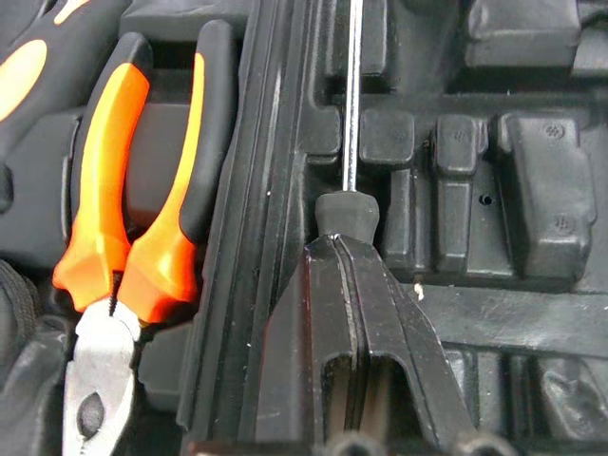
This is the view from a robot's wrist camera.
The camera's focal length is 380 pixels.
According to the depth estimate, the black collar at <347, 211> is 4.7 inches from the camera.
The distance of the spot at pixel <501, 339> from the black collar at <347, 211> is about 2.3 inches.
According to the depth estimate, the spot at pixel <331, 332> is 2.8 inches from the camera.
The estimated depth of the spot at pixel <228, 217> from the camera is 4.3 inches.
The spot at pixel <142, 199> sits 4.8 inches from the camera.
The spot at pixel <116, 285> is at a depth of 4.4 inches.
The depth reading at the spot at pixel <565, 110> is 5.1 inches.
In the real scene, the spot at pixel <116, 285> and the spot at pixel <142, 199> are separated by 1.1 inches, point to point.
